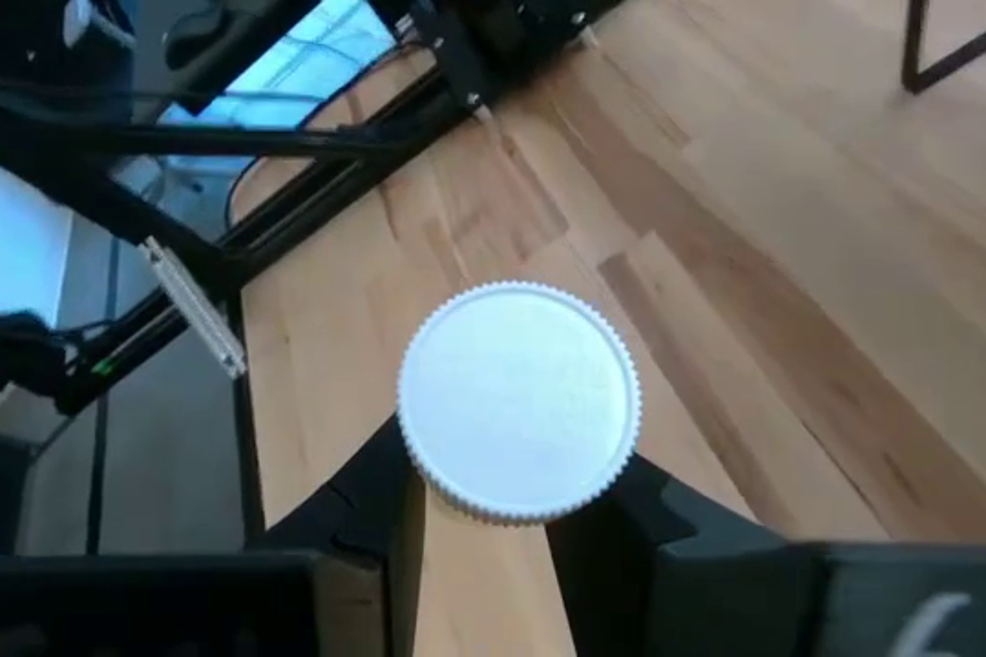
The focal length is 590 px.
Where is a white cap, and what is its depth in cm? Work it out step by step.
Pixel: (519, 384)
Opposite edges: (398, 403), (639, 403)
Size in pixels = 639 - 398 = 241 px
Real size ≈ 2.7 cm
Depth = focal length * real size / size in pixels = 590 * 2.7 / 241 = 6.6 cm
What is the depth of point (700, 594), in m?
0.05
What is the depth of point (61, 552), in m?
2.03
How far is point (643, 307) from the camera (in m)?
0.37
